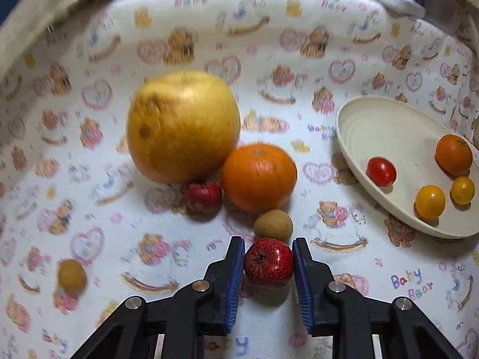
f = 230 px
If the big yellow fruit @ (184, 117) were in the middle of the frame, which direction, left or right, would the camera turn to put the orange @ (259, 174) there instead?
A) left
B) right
B) right
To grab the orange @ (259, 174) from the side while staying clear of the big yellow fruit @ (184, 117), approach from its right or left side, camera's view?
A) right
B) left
A) right
